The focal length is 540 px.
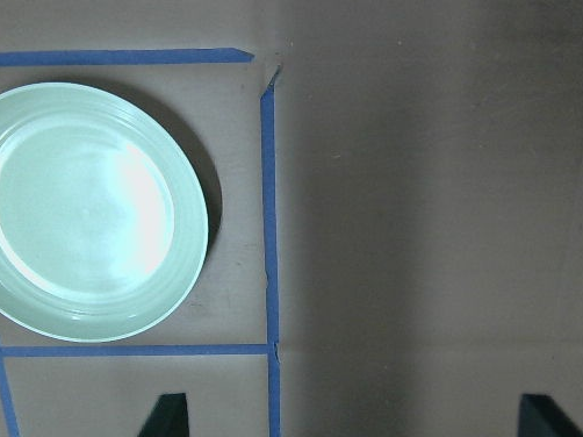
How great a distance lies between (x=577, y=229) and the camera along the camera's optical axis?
0.425 meters

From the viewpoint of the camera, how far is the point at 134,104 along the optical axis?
0.402 m

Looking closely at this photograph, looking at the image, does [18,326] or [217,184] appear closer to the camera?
[217,184]

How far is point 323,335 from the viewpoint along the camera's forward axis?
18.05 inches

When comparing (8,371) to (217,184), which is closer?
(217,184)

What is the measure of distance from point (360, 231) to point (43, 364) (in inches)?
11.68

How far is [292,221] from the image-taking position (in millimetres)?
428

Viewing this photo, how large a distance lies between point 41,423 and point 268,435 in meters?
0.206

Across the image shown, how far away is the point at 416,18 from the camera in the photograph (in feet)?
1.243

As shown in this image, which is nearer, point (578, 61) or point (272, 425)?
point (578, 61)

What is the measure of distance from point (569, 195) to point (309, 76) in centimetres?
22.1

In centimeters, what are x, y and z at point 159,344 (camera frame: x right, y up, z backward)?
(-11.3, -10.8, -46.4)

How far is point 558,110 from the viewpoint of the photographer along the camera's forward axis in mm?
397

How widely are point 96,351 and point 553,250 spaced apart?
0.389 meters

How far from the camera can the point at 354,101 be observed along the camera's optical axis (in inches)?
15.65

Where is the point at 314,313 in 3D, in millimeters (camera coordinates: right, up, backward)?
(19, -79, -452)

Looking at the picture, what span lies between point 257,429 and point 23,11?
38.5cm

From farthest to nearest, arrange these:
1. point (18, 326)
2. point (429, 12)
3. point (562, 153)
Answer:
point (18, 326), point (562, 153), point (429, 12)

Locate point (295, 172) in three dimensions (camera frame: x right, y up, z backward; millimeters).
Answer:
(3, 35, -415)

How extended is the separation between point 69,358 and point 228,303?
149mm

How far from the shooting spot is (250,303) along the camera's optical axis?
1.478 ft

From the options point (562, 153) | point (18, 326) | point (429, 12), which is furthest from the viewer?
point (18, 326)

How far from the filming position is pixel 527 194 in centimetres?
41.7
